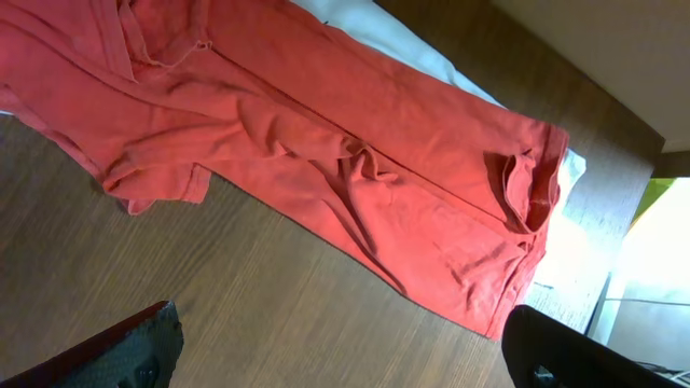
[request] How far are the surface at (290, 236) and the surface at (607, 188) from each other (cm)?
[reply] About 35.5 centimeters.
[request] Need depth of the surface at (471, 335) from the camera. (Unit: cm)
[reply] Looks like 35.0 centimeters.
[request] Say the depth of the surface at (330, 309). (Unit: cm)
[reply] Approximately 31.5 centimeters.
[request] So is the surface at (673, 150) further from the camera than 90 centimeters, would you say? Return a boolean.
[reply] false
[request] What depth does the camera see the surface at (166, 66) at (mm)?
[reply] The depth is 268 millimeters.
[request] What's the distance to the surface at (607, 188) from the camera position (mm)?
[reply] That's 388 millimeters.
